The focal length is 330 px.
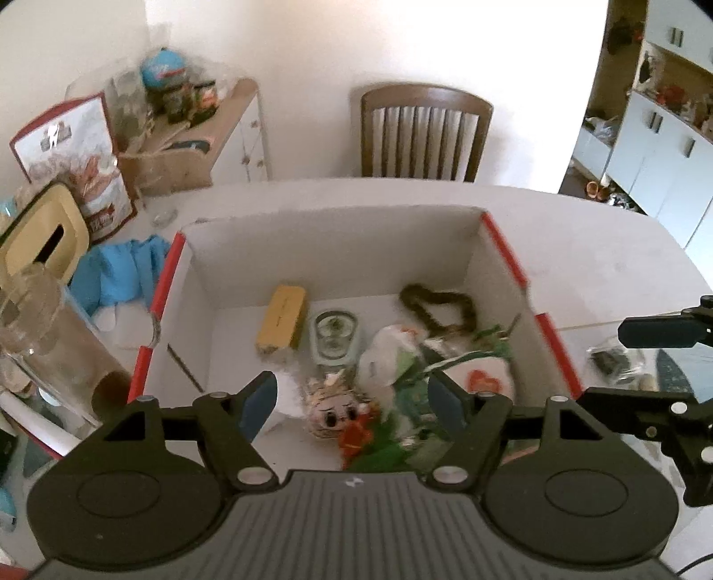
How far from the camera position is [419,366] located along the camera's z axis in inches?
8.91

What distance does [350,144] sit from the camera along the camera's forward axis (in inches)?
42.94

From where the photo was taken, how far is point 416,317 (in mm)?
330

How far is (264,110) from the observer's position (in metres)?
0.958

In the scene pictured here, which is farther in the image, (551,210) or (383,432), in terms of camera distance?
(551,210)

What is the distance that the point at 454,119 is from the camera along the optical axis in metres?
0.976

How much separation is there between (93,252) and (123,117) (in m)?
0.432

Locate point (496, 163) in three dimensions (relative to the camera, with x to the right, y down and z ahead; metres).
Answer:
(0.576, -0.538, 1.177)

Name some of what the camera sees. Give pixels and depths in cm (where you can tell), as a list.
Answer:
- glass jar [40,339]
- blue cloth [120,272]: 32.2 cm
- pale green case [334,339]: 28.4 cm
- cluttered sideboard [210,134]: 60.8 cm
- yellow tissue holder [38,234]
- white fluffy wad [288,395]: 27.6 cm

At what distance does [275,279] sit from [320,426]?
15.0cm

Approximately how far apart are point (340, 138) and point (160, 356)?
105.8cm

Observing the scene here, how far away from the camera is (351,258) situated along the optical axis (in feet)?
1.016

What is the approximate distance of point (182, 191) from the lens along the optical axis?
1.666 feet

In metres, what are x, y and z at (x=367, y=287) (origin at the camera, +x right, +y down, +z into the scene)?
(0.015, -0.010, 0.339)

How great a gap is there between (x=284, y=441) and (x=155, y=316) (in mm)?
139

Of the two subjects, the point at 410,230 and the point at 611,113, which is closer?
the point at 410,230

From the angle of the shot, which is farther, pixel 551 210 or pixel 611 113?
pixel 611 113

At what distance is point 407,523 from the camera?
0.146 feet
